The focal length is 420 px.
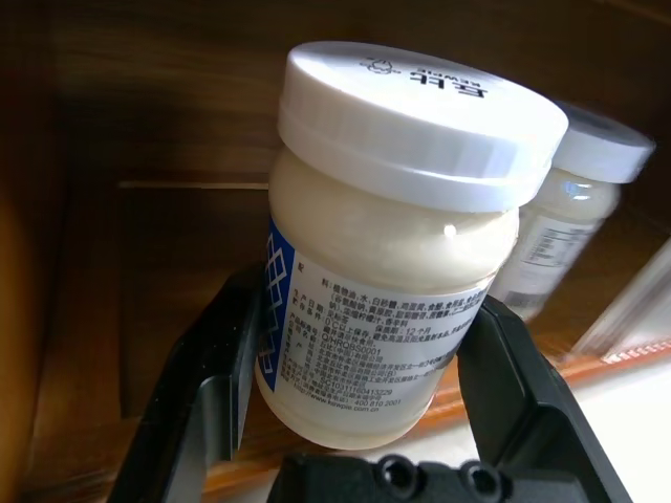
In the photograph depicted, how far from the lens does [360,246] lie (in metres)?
0.068

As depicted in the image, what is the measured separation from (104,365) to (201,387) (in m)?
0.082

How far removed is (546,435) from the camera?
70 mm

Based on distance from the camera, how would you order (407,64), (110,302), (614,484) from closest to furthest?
(614,484), (407,64), (110,302)

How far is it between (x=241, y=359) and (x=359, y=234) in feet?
0.100

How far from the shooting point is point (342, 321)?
0.076 meters

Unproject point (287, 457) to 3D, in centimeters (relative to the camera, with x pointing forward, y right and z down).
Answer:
(6.1, -0.7, 3.1)

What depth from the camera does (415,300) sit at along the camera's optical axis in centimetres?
7.2

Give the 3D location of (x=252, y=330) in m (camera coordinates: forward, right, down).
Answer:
(0.083, -0.017, 0.016)

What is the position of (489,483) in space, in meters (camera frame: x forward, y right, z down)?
(0.062, 0.023, 0.035)

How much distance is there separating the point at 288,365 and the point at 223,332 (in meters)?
0.019

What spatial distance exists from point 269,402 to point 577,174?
12.0 cm

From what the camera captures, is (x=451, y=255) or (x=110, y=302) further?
(x=110, y=302)

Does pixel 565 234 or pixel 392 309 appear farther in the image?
pixel 565 234

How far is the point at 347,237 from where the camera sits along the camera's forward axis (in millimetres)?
69

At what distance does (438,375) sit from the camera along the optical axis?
0.094 metres

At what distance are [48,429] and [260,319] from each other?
69mm

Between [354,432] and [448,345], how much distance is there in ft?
0.103

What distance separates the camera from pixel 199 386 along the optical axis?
66 millimetres

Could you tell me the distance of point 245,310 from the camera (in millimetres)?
84

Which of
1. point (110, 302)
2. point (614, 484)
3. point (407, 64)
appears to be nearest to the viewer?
point (614, 484)

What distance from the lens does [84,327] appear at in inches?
5.43

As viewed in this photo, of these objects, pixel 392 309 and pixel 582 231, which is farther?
pixel 582 231
